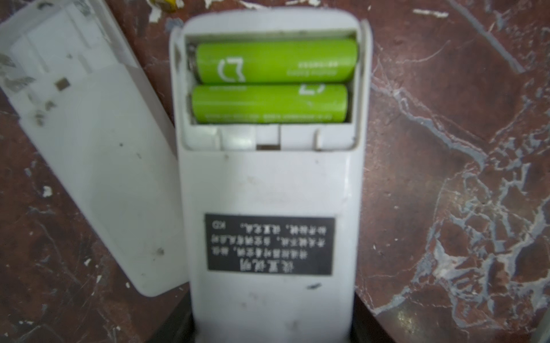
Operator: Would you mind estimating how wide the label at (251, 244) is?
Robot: 16 mm.
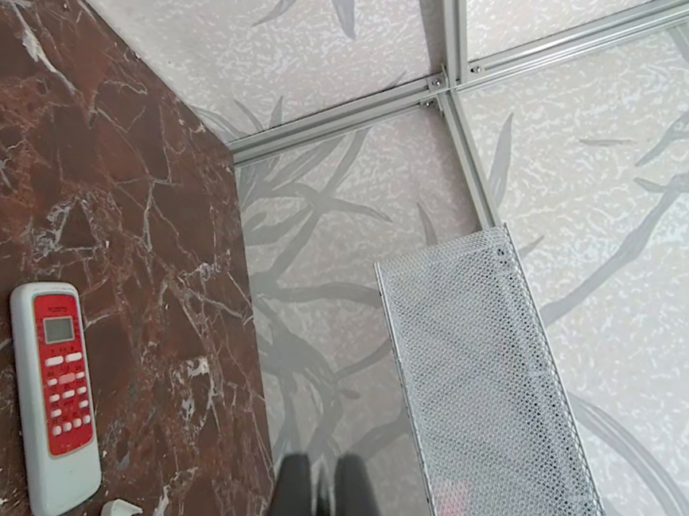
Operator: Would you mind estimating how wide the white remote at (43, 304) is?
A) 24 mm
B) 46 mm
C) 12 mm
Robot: B
